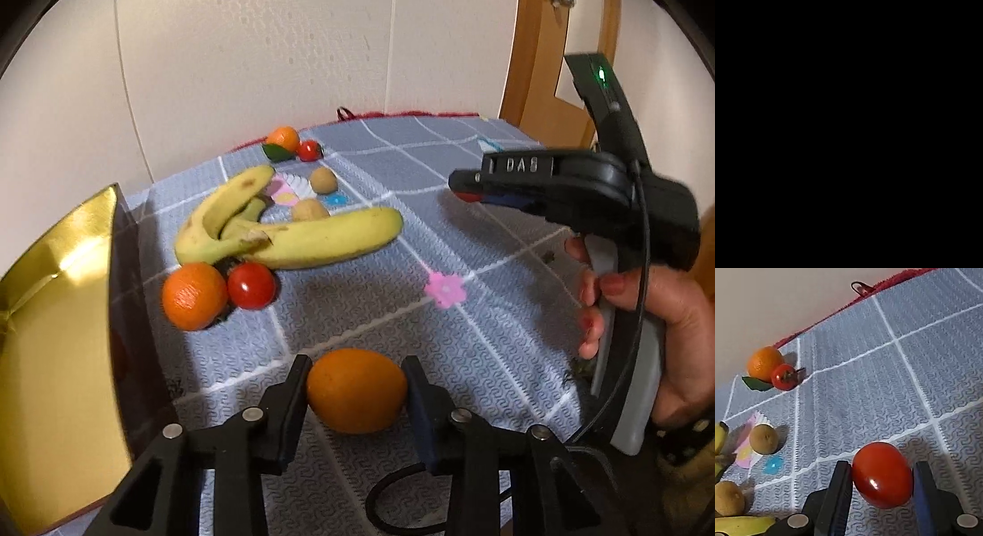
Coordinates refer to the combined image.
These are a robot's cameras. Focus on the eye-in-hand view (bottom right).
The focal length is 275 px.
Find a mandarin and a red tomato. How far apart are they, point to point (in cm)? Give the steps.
Mandarin: pixel (765, 363), depth ≈ 26.5 cm
Red tomato: pixel (883, 475), depth ≈ 11.3 cm
Gap across the image ≈ 13.8 cm
Depth gap = 26.5 - 11.3 = 15.2 cm
Distance = √(gap across the image² + depth gap²) = √(13.8² + 15.2²) = 20.5 cm
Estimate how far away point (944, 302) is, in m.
0.267
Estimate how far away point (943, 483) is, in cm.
14.1
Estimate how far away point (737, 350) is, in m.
0.366
